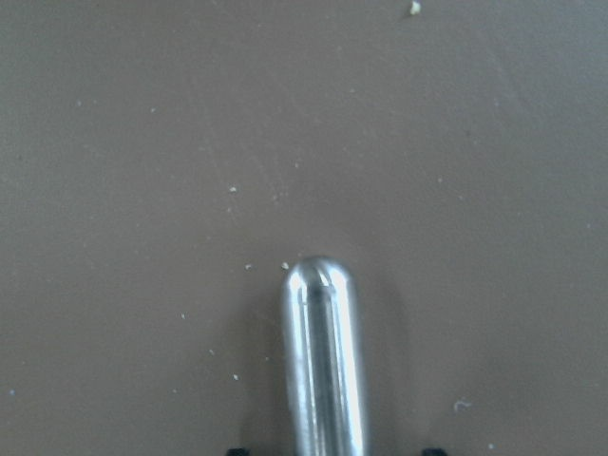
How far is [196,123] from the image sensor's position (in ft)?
0.491

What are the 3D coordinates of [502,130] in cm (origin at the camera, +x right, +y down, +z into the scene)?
(6.5, -3.3, 14.6)

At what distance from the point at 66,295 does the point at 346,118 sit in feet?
0.369

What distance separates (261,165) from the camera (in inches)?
5.85

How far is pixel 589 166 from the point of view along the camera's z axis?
0.144 m

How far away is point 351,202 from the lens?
5.80 inches

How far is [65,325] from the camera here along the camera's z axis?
151mm

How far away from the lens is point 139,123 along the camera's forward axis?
5.92 inches

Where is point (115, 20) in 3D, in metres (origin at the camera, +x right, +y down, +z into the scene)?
(-0.065, -0.072, 0.151)

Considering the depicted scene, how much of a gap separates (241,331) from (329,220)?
0.047 meters

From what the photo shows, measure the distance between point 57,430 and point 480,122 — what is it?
6.98 inches

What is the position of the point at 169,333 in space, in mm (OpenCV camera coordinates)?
(-46, 35, 150)

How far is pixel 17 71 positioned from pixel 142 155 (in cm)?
5.3

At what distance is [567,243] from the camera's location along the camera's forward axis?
145 mm

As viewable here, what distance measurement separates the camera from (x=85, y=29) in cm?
15.1

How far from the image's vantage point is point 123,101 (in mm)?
151

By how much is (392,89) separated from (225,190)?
65 millimetres
